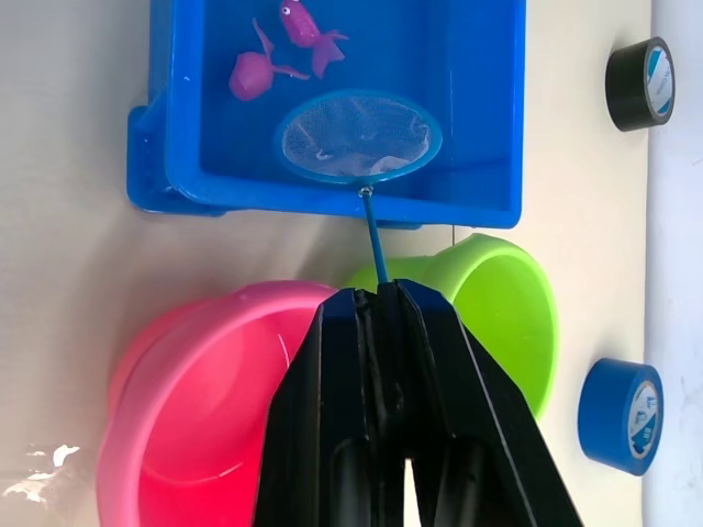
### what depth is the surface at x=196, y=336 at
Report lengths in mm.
149

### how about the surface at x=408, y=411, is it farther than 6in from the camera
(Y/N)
N.

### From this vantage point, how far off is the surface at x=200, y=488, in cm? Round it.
20

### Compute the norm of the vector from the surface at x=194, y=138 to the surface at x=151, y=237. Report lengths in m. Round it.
0.07

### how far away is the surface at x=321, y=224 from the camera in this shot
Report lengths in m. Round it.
0.25

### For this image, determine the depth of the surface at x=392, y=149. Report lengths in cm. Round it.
18

